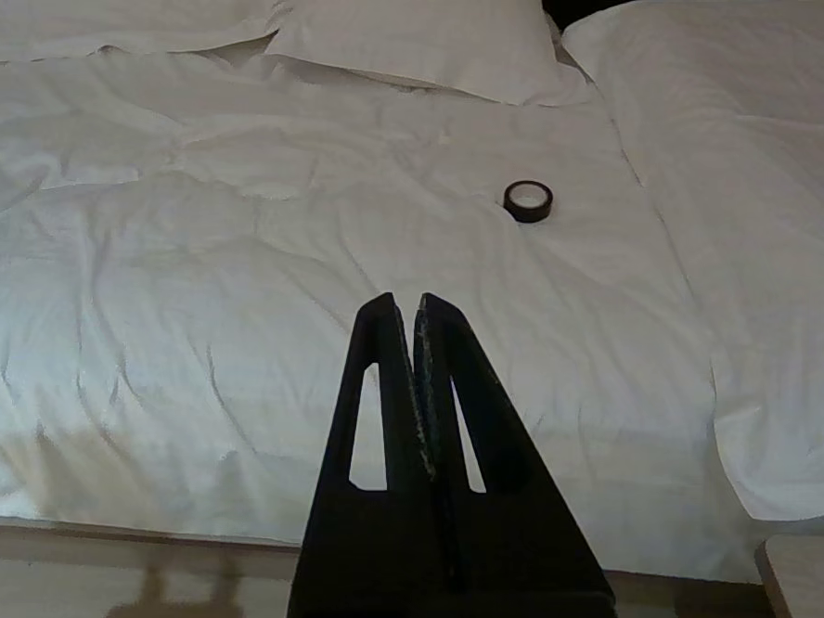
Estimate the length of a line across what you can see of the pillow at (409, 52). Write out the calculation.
Actual size ≈ 41.7 cm
Opposite edges: (266, 52), (553, 52)
Apparent size = 553 − 266 = 287 px
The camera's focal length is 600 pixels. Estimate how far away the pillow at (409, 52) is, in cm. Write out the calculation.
Depth = focal length × actual size ÷ apparent size = 600 × 41.7 ÷ 287 = 87.2 cm
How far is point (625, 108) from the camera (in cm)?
79.1
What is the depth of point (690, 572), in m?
0.612
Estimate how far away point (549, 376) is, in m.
0.525
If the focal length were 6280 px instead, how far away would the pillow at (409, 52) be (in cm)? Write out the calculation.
Depth = focal length × actual size ÷ apparent size = 6280 × 41.7 ÷ 287 = 912.5 cm
